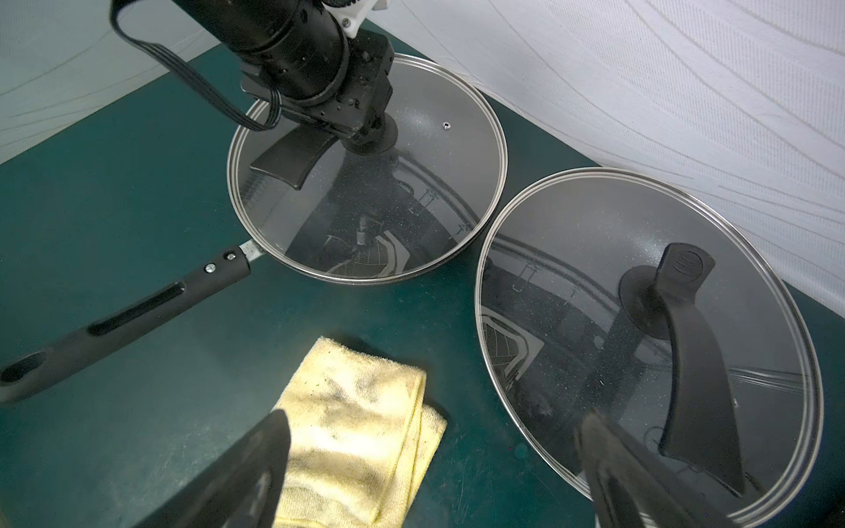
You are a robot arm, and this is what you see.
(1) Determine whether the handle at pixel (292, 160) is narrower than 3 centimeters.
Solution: no
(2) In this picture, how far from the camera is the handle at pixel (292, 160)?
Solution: 9 inches from the camera.
